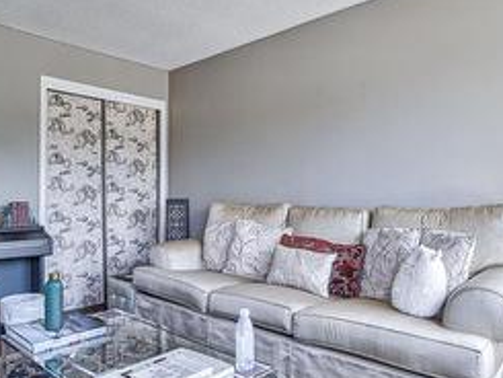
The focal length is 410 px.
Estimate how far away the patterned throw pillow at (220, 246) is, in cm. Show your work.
Edges: (222, 221), (210, 270)
Real size ≈ 39.6 cm
Size in pixels = √((222 - 210)² + (270 - 221)²) = 50 px
Depth = focal length × real size / size in pixels = 410 × 39.6 / 50 = 324.7 cm
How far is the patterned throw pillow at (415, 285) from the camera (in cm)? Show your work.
Edges: (420, 244), (420, 317)
Real size ≈ 35.8 cm
Size in pixels = 317 - 244 = 73 px
Depth = focal length × real size / size in pixels = 410 × 35.8 / 73 = 201.1 cm
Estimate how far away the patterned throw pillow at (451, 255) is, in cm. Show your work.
Edges: (449, 230), (449, 292)
Real size ≈ 31.9 cm
Size in pixels = 292 - 230 = 62 px
Depth = focal length × real size / size in pixels = 410 × 31.9 / 62 = 211.0 cm
